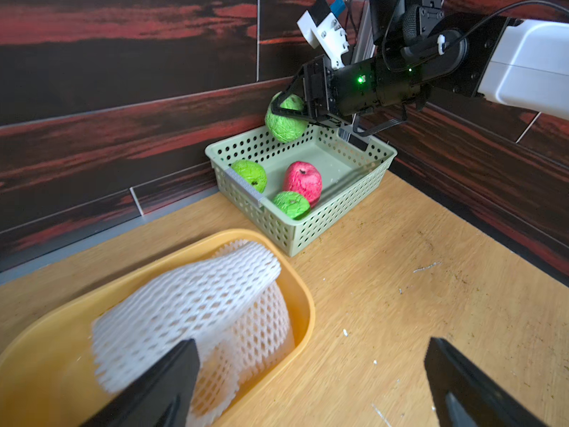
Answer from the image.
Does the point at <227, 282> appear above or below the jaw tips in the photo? In the photo, the point at <227, 282> is above the jaw tips.
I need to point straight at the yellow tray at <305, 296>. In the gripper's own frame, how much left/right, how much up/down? Shift 0.2 centimetres left and 10.0 centimetres down.
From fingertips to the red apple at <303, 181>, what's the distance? My estimate: 30.4 centimetres.
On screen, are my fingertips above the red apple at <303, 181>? No.
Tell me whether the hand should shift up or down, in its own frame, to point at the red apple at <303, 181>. It's down.
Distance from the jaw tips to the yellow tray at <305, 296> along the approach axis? Estimated 13.0 centimetres.
